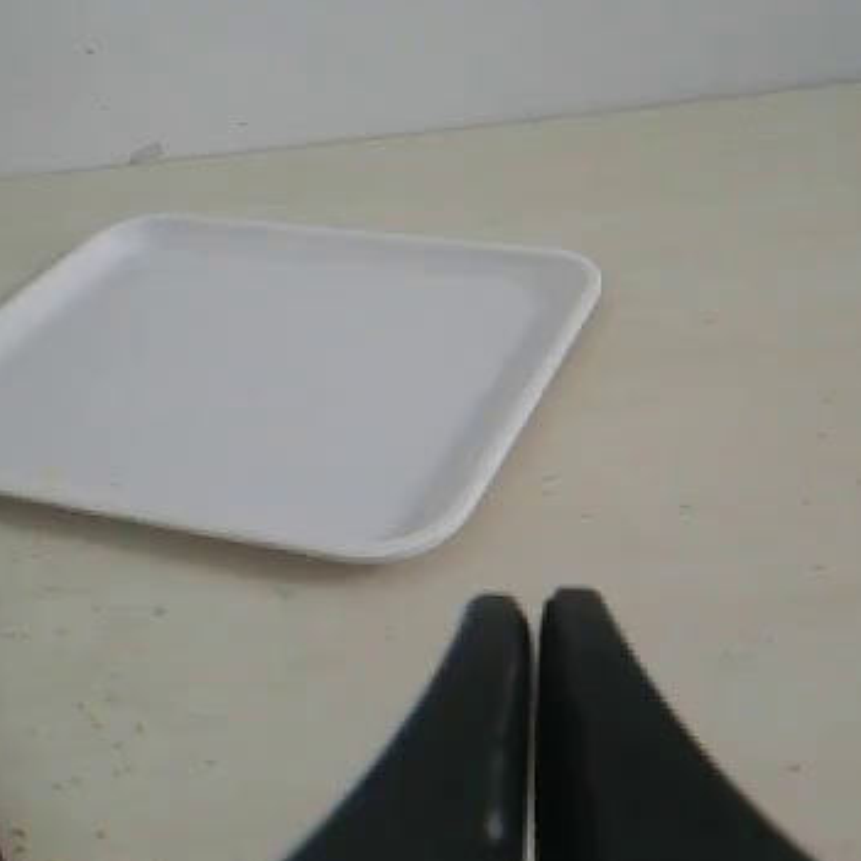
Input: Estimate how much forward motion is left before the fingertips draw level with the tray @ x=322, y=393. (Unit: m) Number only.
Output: 0.339
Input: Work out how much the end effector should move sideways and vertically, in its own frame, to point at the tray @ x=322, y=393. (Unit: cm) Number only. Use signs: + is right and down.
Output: [-8.0, 10.8]
